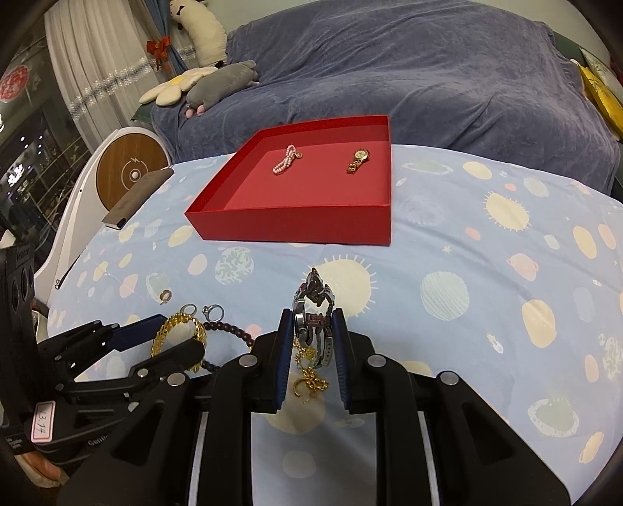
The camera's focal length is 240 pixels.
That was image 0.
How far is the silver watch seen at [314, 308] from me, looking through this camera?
~11.9 cm
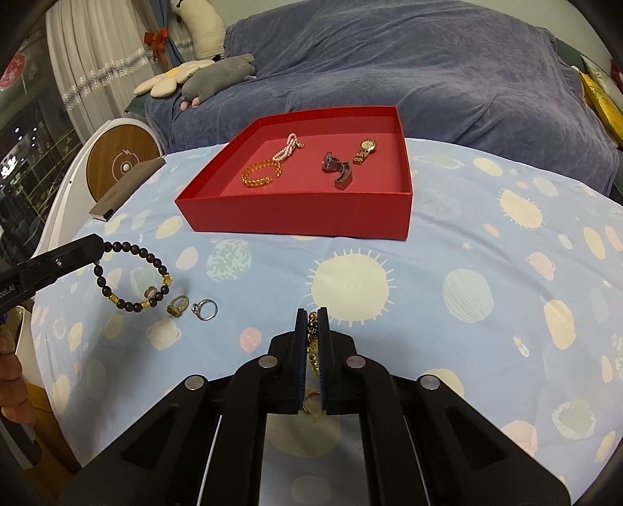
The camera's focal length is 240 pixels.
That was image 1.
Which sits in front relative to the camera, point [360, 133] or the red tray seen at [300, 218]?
The red tray seen at [300, 218]
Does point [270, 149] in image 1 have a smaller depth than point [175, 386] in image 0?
No
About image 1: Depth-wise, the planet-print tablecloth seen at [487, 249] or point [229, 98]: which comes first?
The planet-print tablecloth seen at [487, 249]
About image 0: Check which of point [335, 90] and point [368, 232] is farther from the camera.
Point [335, 90]
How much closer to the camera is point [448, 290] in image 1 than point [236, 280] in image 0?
8.2 cm
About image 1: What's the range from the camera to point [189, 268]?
~22.7 cm
